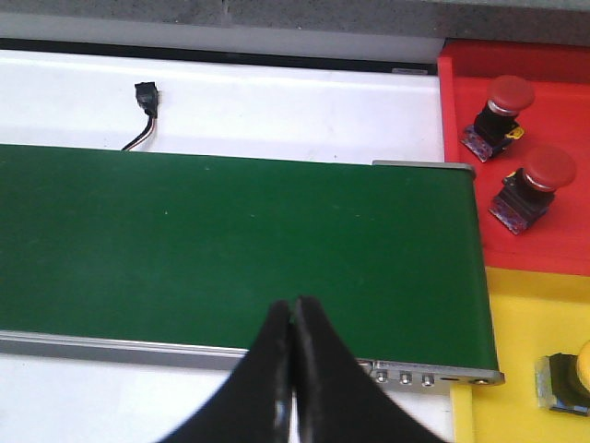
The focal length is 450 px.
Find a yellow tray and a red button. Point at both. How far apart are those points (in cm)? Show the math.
Yellow tray: pixel (539, 308), depth ≈ 36.0 cm
Red button: pixel (511, 92), depth ≈ 37.3 cm
Difference across the image ≈ 17.4 cm
Depth difference = 37.3 - 36.0 = 1.3 cm
Distance = sqrt(difference across the image^2 + depth difference^2) = sqrt(17.4^2 + 1.3^2) = 17.4 cm
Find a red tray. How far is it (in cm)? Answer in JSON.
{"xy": [556, 245], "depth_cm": 38.6}
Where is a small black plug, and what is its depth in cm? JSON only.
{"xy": [146, 92], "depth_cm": 46.8}
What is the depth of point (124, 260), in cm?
31.6
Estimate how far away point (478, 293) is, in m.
0.302
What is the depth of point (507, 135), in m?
0.401
